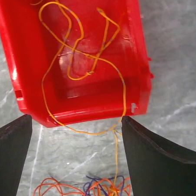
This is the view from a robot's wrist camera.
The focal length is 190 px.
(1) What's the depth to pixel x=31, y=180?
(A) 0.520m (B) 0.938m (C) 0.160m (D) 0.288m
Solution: D
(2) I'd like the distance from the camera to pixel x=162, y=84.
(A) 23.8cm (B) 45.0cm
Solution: A
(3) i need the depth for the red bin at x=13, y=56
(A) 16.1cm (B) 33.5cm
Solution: A
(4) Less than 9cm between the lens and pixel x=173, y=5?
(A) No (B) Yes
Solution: A
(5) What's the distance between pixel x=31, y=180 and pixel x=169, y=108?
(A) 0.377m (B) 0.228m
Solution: B
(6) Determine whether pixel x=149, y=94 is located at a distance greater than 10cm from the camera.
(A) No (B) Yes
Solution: B
